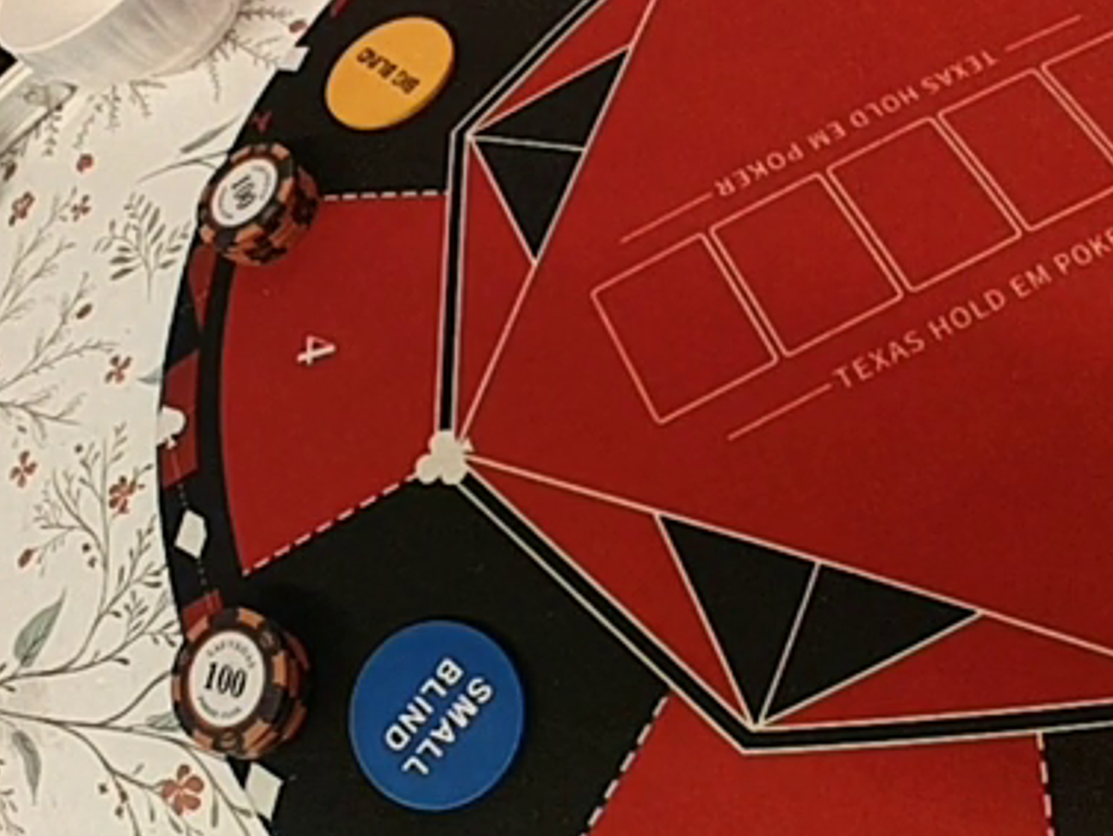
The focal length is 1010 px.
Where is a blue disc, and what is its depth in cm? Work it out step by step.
Pixel: (438, 710)
Edges: (436, 621), (436, 810)
Span in pixels = 810 - 621 = 189 px
Actual span: about 4.8 cm
Depth = focal length * actual span / span in pixels = 1010 * 4.8 / 189 = 25.7 cm
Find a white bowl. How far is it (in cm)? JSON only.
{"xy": [107, 22], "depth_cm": 30.4}
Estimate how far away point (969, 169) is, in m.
0.239
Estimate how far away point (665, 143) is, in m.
0.275
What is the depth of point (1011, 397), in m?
0.223
